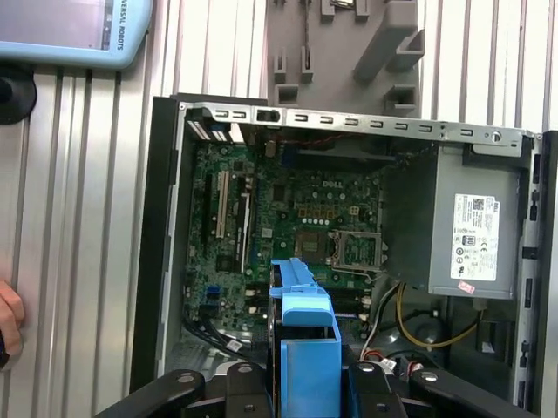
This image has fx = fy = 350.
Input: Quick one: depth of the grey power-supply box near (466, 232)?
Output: Roughly 0.315m.
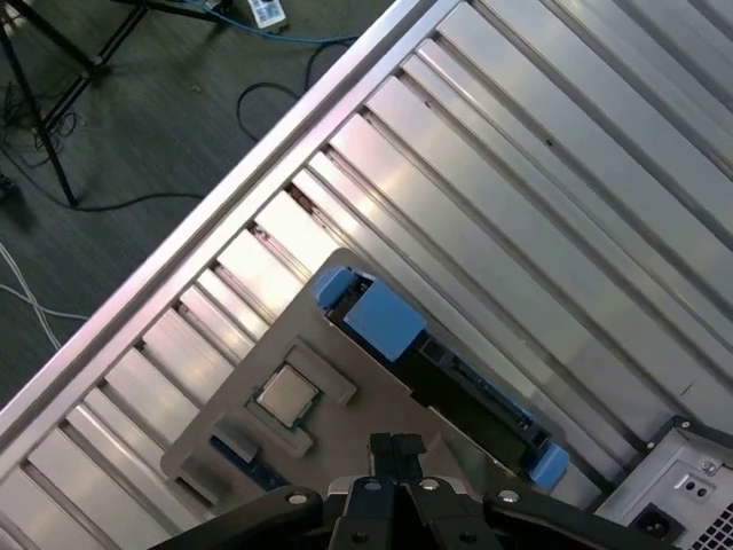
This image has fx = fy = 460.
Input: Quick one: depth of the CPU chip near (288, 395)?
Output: Roughly 0.315m.
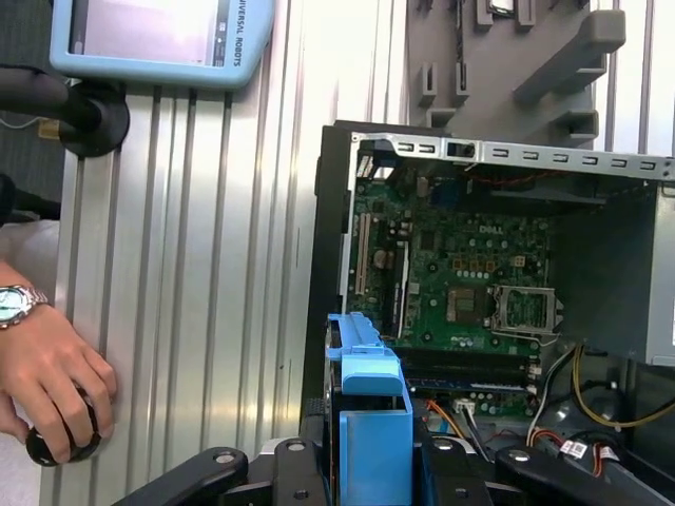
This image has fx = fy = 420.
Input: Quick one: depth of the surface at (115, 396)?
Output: Roughly 0.463m.
